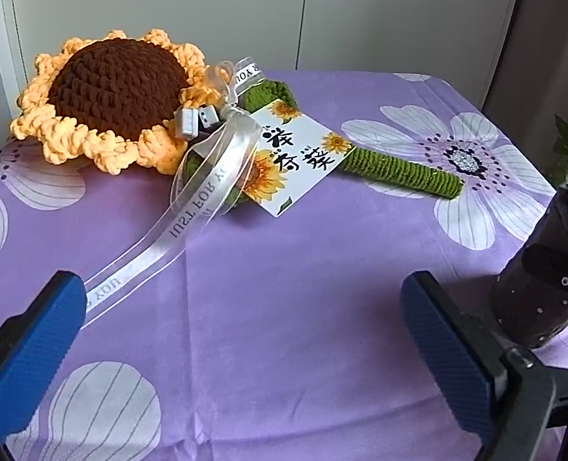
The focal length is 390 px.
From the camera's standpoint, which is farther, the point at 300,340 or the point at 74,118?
the point at 74,118

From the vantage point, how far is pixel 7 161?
0.295m

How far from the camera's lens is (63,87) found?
0.279 m

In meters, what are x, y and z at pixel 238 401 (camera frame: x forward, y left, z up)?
(0.198, 0.023, -0.095)

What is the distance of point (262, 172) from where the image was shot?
0.292 metres

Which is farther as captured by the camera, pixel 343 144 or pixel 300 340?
pixel 343 144

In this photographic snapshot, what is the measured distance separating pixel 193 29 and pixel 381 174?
1.518 ft

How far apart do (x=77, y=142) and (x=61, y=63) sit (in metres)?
0.130

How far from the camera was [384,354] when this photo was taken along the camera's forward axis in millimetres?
228

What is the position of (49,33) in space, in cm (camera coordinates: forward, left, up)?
(51.6, 40.3, 32.7)

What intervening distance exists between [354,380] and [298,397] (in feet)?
0.114

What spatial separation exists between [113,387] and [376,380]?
0.487 feet

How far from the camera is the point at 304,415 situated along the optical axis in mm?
198

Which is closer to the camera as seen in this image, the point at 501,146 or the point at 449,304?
the point at 449,304

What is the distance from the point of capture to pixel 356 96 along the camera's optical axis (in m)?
0.458

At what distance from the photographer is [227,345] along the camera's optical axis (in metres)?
0.222

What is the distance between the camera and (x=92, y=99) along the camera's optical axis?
10.85 inches

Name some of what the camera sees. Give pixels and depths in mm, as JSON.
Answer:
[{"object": "purple tablecloth", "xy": [278, 322], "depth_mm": 237}]
